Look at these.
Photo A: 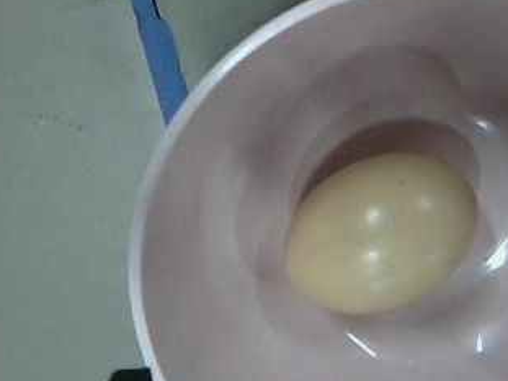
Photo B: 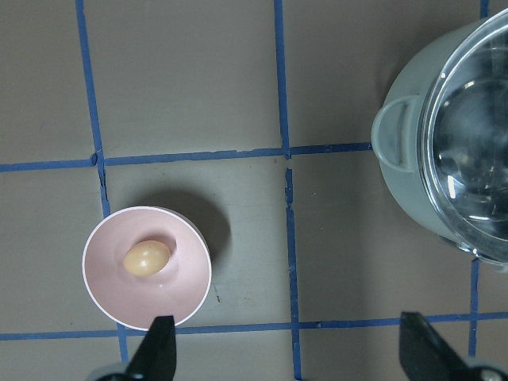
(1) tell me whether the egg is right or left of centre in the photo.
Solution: left
